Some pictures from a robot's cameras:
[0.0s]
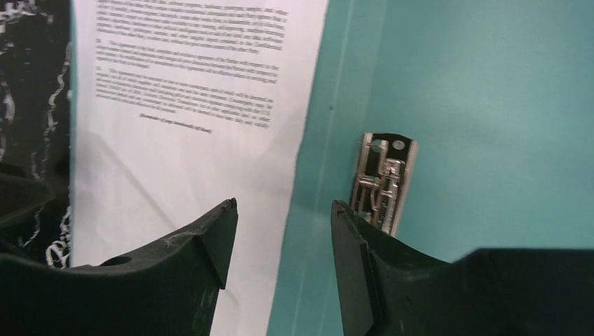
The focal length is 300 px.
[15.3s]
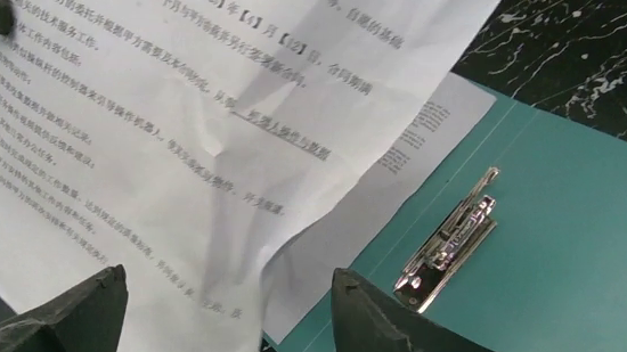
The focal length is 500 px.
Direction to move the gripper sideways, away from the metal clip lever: left.
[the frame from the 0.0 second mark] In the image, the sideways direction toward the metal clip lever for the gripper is right.
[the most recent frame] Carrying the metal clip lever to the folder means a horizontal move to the right in the frame.
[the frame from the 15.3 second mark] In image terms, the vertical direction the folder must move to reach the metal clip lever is up.
